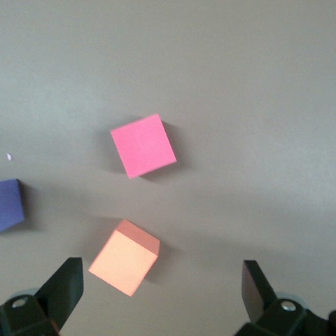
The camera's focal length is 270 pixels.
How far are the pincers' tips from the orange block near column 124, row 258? Approximately 169 mm.
